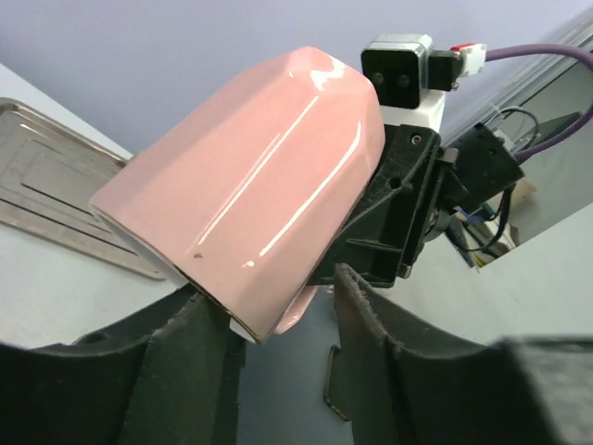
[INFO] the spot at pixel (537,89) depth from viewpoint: 68.2 centimeters
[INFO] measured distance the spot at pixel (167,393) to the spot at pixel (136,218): 5.5 centimeters
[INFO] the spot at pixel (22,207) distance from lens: 51.5 centimeters
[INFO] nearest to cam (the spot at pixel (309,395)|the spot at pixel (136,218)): the spot at pixel (136,218)
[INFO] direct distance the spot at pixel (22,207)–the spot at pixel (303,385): 57.0 centimeters
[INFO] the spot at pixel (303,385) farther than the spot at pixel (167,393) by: 64.6 centimeters
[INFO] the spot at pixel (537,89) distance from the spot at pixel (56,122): 89.5 centimeters
